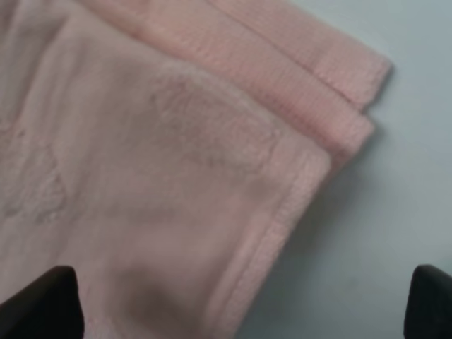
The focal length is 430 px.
Relative to the hand, does the pink towel near (148, 178) fall on the left or right? Answer: left
How far ahead, along the approach direction, is the pink towel near (148, 178) from the gripper fingers? Answer in centimeters. No need to be exact. Answer: 2
